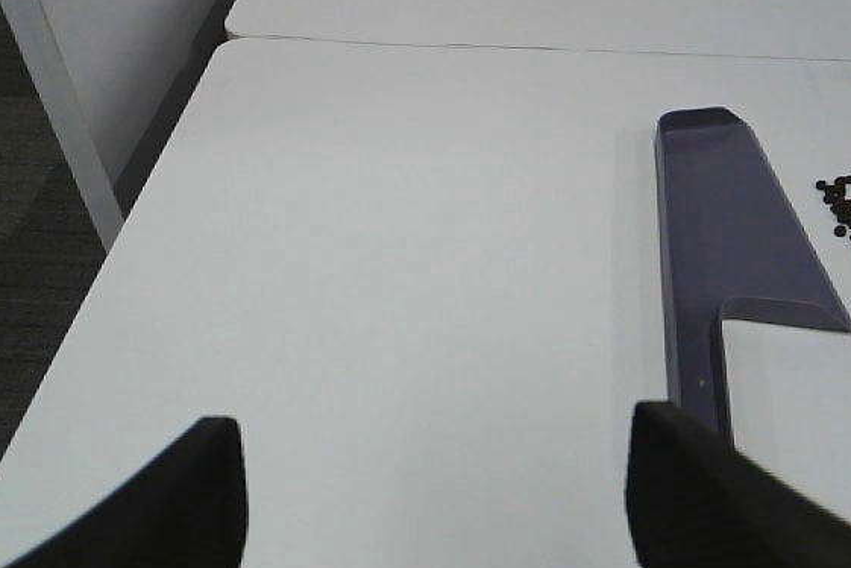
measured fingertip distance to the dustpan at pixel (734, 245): 42.3 centimeters
